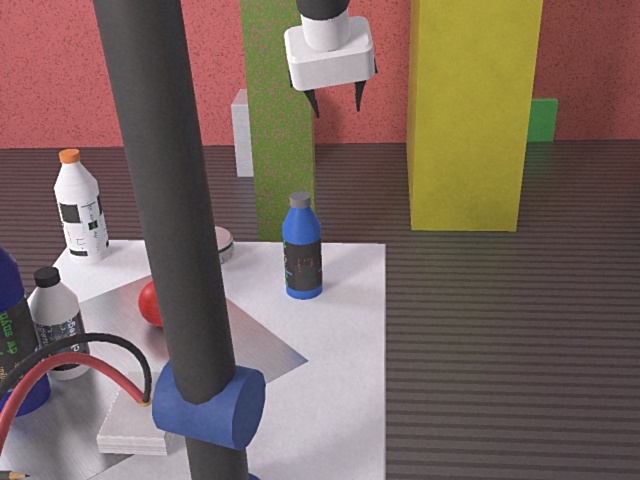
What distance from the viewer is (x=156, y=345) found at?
101.5 centimetres

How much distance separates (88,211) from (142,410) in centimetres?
42.7

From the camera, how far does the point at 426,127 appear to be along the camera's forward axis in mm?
2548

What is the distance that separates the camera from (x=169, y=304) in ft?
1.891

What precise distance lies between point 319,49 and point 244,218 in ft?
6.987

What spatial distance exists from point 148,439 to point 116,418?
5.5 centimetres

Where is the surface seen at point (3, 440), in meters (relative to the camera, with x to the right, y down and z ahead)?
(-0.286, 0.181, 0.664)

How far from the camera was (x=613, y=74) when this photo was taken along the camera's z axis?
10.902 ft

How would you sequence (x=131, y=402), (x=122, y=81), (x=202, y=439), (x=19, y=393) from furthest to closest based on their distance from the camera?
(x=131, y=402)
(x=19, y=393)
(x=202, y=439)
(x=122, y=81)

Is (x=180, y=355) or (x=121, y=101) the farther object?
(x=180, y=355)

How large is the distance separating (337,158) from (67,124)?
1.312 meters

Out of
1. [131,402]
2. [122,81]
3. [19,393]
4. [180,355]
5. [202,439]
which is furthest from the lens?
[131,402]

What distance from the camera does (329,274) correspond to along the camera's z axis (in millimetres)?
1164

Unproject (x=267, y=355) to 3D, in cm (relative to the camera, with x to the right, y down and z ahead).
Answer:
(-7.1, 15.5, 98.9)

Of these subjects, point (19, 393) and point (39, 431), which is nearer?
point (19, 393)

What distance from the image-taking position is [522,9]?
2.330m

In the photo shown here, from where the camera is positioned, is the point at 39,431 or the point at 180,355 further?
the point at 39,431

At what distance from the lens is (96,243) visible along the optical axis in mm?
1204

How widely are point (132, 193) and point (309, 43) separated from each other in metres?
2.458

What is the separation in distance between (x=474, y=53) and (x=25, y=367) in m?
2.119

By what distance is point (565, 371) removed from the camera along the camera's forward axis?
2.031 metres

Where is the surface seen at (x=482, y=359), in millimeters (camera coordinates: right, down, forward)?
(461, 339, 2087)

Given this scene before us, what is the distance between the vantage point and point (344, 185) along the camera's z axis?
3115 millimetres
